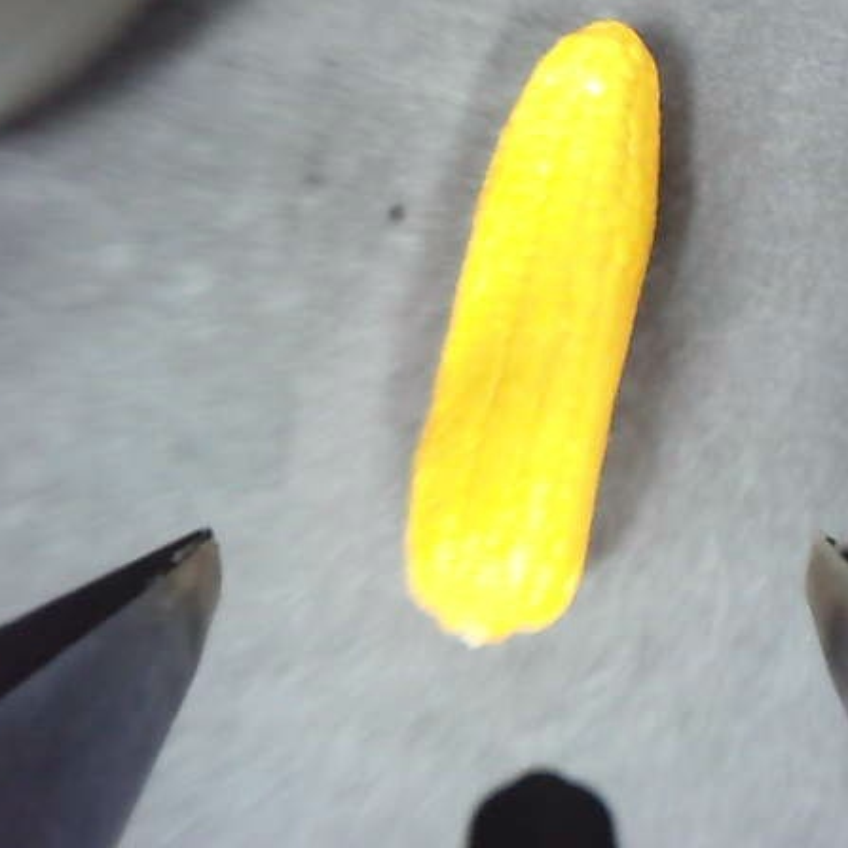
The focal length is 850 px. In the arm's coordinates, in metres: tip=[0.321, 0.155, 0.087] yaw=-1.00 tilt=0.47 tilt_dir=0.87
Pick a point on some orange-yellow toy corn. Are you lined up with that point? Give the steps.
Orange-yellow toy corn: at (509, 458)
Spot straight below the gripper: (557, 532)
Error right in the image ≈ -0.011 m
Error up in the image ≈ 0.015 m
Image right, in the arm's axes = (cos(yaw), sin(yaw)) = (cos(-1.00), sin(-1.00)) = (0.540, -0.841)
Image up, in the arm's axes = (-sin(yaw), cos(yaw)) = (0.841, 0.540)
Move = error right × image right + error up × image up = -0.011 × (0.540, -0.841) + 0.015 × (0.841, 0.540) = (0.007, 0.017) m
New position = tip + move = (0.321, 0.155) + (0.007, 0.017) = (0.328, 0.172) m
Length of the move = √(0.007² + 0.017²) = 0.018 m
Lined up (within 0.02 m)? 0.018 < 0.02, so yes
